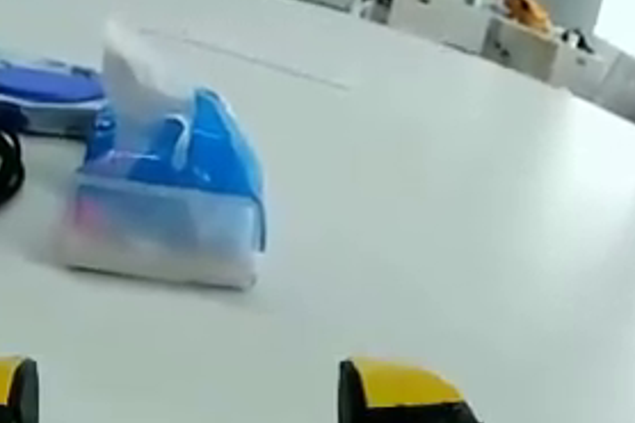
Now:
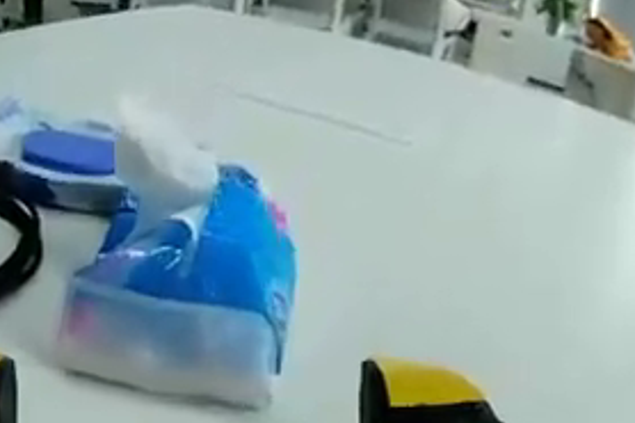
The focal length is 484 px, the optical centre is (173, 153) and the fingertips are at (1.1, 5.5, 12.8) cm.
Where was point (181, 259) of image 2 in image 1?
[175, 154]
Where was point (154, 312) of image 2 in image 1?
[154, 199]
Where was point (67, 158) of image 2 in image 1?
[35, 88]
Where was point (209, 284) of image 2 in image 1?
[202, 174]
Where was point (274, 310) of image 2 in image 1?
[258, 194]
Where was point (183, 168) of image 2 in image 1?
[165, 81]
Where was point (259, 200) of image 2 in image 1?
[230, 112]
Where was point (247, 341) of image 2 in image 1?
[237, 223]
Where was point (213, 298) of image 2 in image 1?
[207, 185]
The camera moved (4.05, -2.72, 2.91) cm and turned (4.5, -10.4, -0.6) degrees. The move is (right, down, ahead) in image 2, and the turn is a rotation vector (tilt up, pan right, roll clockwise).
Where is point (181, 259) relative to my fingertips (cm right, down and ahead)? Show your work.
Match in image 1: (175, 154)
Lens distortion: small
Without the rotation = (175, 154) rotated by (-4.5, 10.4, 0.6) degrees = (264, 193)
Shift in x = 264 − 181 = 83 px
Pixels from centre = 264 − 173 = 91 px
Depth = (focal length × move right − pixels from centre × move ahead) / shift = (484 × 4.05 − 91 × 2.91) / 83 = (1960.2 − 264.81) / 83 = 1695.39 / 83 = 20.4 cm
Right of the camera = (x − centre x) × depth / focal length = (181 − 173) × 20.4 / 484 = 0.3 cm
Down from the camera = (y − centre y) × depth / focal length = (259 − 153) × 20.4 / 484 = 4.5 cm
From the fingertips = (right, down, depth) − fingertips = (0.3, 4.5, 20.4) − (1.1, 5.5, 12.8) = (-0.8, -1.0, 7.6) cm
Between the fingers? no
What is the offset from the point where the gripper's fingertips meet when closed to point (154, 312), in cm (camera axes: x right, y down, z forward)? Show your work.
Match in image 1: (154, 199)
Lens distortion: small
Without the rotation = (154, 199) rotated by (-4.5, 10.4, 0.6) degrees = (242, 239)
Shift in x = 242 − 154 = 88 px
Pixels from centre = 242 − 173 = 69 px
Depth = (focal length × move right − pixels from centre × move ahead) / shift = (484 × 4.05 − 69 × 2.91) / 88 = (1960.2 − 200.79) / 88 = 1759.41 / 88 = 20.0 cm
Right of the camera ≈ -0.9 cm
Down from the camera ≈ 6.8 cm
From the fingertips = (right, down, depth) − fingertips = (-0.9, 6.8, 20.0) − (1.1, 5.5, 12.8) = (-2.0, 1.3, 7.2) cm
Between the fingers? no
